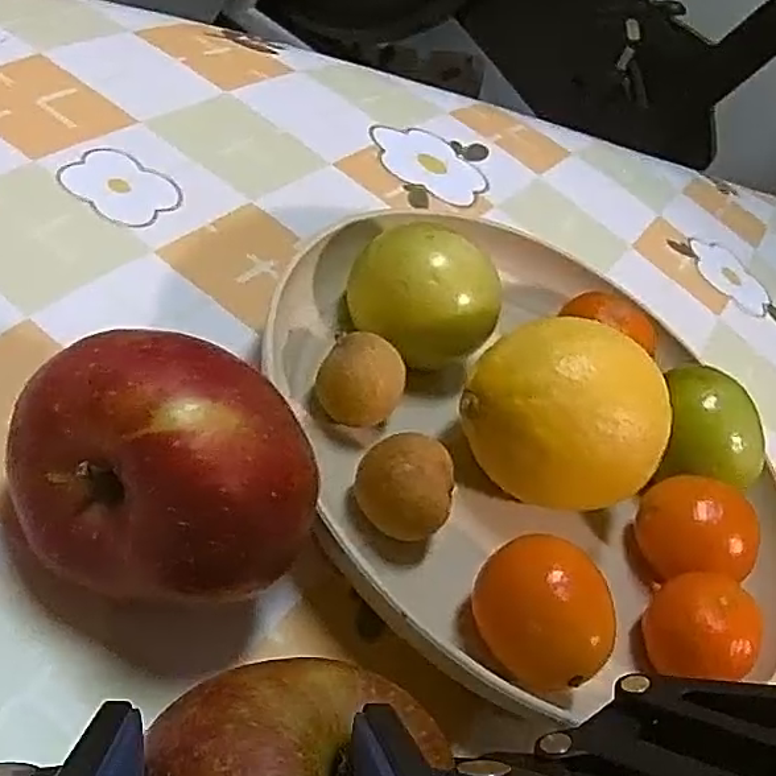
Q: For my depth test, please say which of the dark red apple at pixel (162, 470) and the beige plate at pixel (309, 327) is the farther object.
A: The beige plate
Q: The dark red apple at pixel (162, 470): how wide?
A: 6.8 centimetres
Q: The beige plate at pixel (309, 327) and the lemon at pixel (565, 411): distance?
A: 8.3 centimetres
